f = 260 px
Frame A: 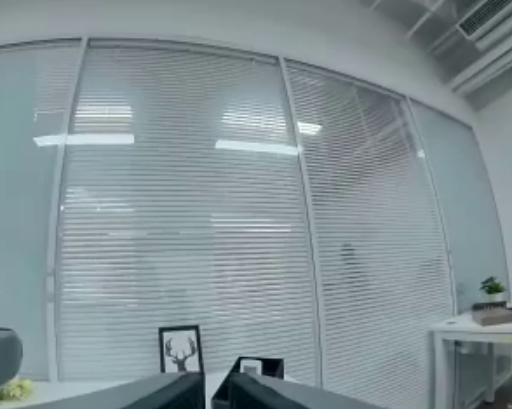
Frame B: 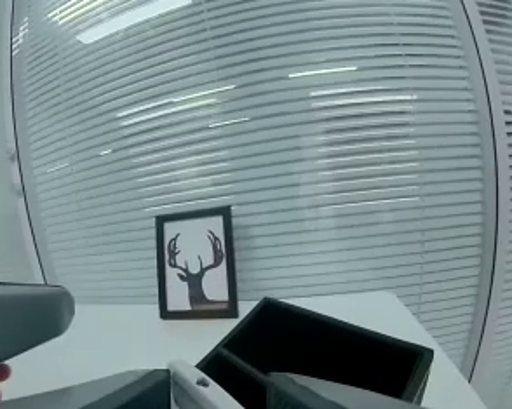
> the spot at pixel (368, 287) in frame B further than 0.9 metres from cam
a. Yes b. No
b
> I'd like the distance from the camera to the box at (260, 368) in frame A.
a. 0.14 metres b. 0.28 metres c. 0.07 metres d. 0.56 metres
d
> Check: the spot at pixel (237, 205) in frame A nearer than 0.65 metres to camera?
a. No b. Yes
a
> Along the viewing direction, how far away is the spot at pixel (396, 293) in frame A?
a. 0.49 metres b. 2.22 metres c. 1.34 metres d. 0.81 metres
c
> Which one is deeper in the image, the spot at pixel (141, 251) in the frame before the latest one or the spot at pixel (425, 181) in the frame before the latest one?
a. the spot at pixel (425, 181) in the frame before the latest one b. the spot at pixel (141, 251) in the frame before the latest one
a
